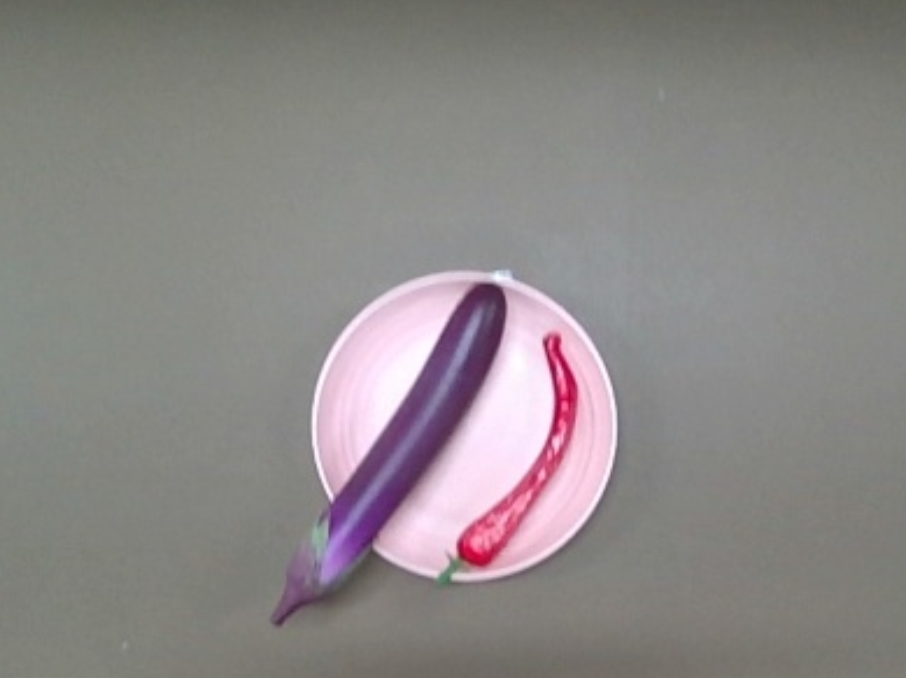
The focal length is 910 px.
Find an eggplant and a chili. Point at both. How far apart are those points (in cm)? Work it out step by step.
Eggplant: pixel (408, 441), depth ≈ 56.4 cm
Chili: pixel (534, 485), depth ≈ 59.1 cm
Offset in the image plane ≈ 8.3 cm
Depth offset = 59.1 - 56.4 = 2.7 cm
Total distance = sqrt(offset in the image plane^2 + depth offset^2) = sqrt(8.3^2 + 2.7^2) = 8.7 cm
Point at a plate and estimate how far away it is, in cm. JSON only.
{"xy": [345, 369], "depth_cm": 58.8}
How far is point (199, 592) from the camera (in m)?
0.619
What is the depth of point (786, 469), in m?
0.607
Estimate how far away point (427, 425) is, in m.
0.565
